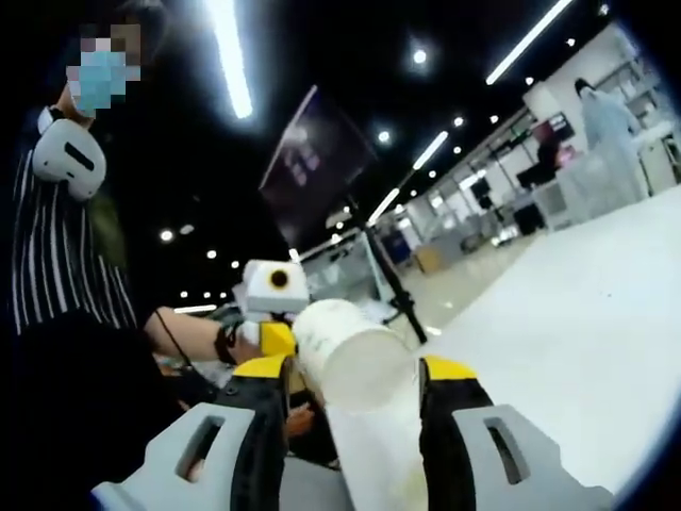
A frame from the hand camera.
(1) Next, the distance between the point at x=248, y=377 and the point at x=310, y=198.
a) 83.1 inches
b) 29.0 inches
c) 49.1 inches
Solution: b
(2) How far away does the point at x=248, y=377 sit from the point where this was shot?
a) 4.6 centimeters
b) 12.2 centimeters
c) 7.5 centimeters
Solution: c
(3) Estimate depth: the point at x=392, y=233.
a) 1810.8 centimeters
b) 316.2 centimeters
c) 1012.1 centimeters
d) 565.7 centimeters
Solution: d
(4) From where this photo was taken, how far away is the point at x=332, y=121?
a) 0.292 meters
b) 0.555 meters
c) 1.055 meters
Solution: b
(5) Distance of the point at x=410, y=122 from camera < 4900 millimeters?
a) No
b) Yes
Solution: b
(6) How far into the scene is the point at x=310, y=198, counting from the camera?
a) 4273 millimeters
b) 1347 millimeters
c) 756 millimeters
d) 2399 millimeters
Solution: c
